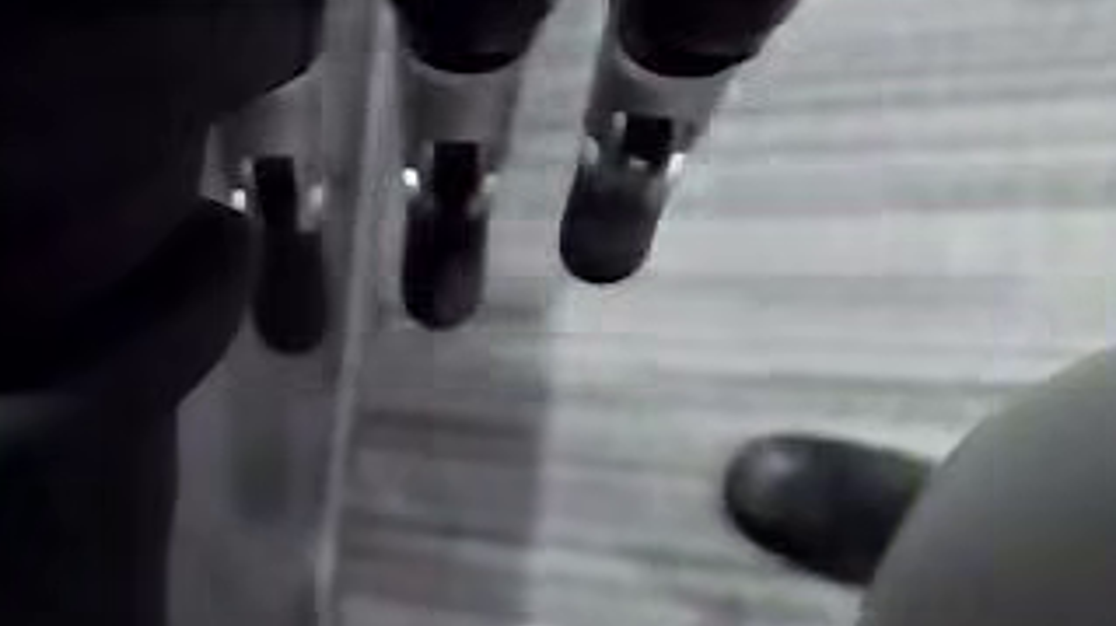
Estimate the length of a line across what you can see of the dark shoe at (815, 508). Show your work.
Physical span ≈ 7.0 cm
Edge pixels: (795, 565), (841, 440)
Span in the image = √((841 − 795)² + (565 − 440)²) = 133 px
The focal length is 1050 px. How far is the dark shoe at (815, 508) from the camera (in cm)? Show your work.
Distance from the camera = focal length × physical span ÷ span in the image = 1050 × 7.0 ÷ 133 = 55.3 cm
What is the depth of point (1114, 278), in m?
0.51
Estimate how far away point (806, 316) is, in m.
0.57
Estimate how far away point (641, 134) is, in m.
0.15
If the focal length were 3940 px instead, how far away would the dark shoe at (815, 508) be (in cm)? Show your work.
Distance from the camera = focal length × physical span ÷ span in the image = 3940 × 7.0 ÷ 133 = 207.4 cm
